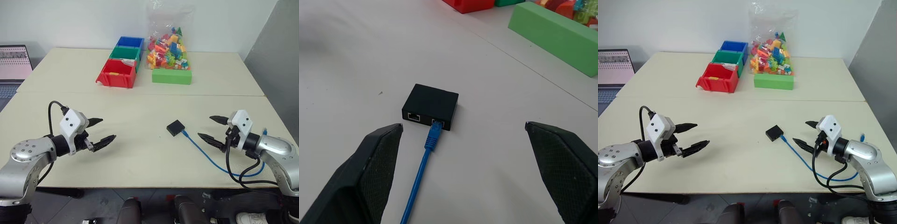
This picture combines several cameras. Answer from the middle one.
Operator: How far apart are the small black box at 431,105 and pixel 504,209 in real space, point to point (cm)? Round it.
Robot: approx. 12 cm
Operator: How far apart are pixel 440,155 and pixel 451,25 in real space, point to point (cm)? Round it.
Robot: approx. 30 cm
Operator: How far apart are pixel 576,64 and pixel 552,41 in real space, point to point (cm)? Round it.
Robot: approx. 6 cm
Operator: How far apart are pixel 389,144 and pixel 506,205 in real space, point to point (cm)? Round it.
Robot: approx. 11 cm
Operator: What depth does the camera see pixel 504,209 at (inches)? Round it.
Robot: approx. 6 in
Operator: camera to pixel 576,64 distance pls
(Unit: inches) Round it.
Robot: approx. 13 in
